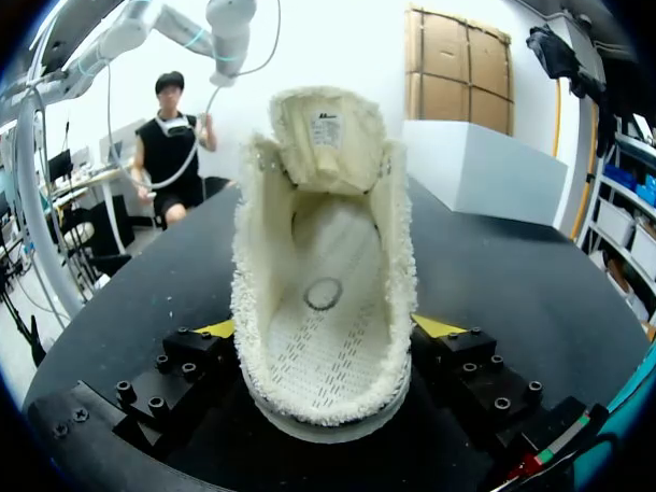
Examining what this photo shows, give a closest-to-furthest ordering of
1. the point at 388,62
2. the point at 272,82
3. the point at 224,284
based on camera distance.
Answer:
the point at 224,284, the point at 388,62, the point at 272,82

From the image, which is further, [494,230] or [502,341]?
[494,230]

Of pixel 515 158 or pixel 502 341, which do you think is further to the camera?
pixel 515 158

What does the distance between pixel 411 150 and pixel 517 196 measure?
30.4 centimetres

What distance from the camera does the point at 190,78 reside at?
1138 mm

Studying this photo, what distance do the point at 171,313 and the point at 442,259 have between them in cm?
23.0

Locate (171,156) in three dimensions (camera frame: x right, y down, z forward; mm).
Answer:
(-860, -479, 961)

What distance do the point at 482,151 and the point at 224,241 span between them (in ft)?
1.195

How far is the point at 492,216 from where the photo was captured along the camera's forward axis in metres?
0.311

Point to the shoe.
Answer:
(323,286)

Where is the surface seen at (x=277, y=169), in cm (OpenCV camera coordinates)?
(-3.3, -5.0, 14.1)

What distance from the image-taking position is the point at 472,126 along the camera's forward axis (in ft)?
0.804

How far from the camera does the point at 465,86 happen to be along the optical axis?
0.987 metres

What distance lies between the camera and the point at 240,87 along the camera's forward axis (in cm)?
120.7

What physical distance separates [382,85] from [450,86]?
445 millimetres

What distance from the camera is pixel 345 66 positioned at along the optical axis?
43.96 inches

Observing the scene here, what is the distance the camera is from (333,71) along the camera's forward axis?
114.1cm

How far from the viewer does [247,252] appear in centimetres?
9.5
